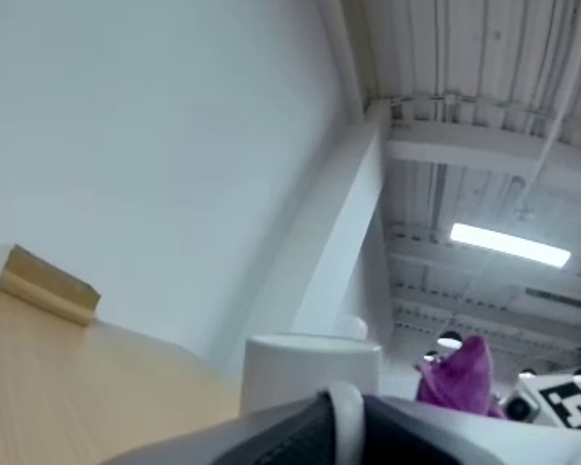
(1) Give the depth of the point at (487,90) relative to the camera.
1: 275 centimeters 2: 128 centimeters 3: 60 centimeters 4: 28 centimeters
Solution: 2
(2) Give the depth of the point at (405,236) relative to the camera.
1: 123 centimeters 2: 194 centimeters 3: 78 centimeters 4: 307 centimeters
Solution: 4
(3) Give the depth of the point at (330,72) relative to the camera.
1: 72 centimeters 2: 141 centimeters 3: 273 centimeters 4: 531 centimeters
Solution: 2
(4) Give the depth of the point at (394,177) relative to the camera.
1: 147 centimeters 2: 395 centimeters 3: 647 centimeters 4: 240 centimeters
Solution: 4
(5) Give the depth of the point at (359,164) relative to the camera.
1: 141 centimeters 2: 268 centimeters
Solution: 1
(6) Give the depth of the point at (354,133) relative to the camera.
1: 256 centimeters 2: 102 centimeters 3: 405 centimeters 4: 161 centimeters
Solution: 4
